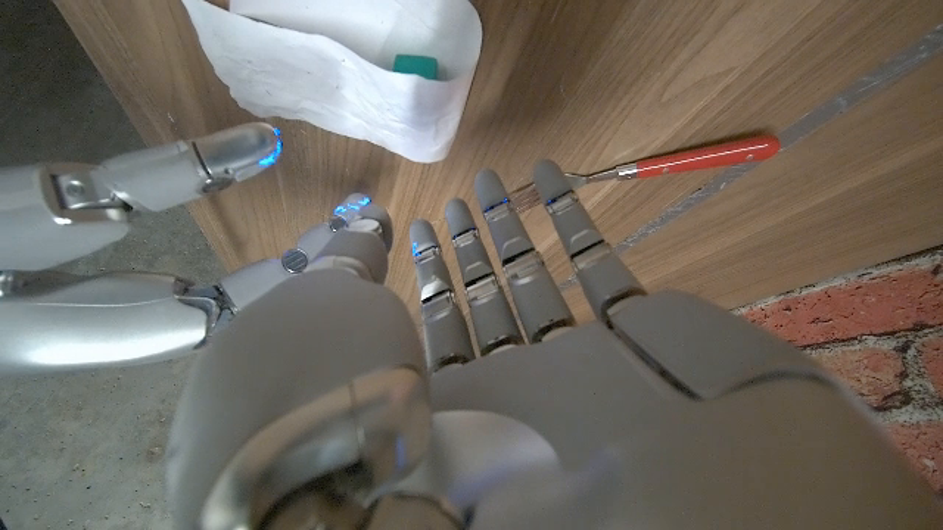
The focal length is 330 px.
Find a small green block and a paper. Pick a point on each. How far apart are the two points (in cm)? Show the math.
Small green block: at (420, 65), depth ≈ 20.0 cm
Paper: at (299, 52), depth ≈ 19.4 cm
Gap in the image plane ≈ 7.1 cm
Depth gap = 20.0 - 19.4 = 0.6 cm
Straight-line distance = √(gap in the image plane² + depth gap²) = √(7.1² + 0.6²) = 7.1 cm
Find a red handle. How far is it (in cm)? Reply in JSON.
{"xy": [755, 149], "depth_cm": 22.4}
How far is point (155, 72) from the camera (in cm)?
22.6
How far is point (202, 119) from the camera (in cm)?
25.7
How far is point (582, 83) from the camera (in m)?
0.210
